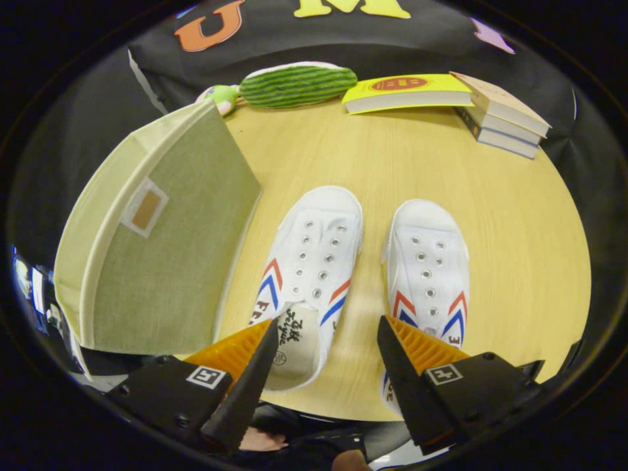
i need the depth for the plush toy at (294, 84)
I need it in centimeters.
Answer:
about 34.5 centimeters
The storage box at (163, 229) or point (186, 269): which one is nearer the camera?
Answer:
the storage box at (163, 229)
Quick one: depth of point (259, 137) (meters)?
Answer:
about 0.389 meters
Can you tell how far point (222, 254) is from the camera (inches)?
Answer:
about 9.0 inches
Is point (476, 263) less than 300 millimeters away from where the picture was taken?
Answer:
yes
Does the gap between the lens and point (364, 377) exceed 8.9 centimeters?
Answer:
yes
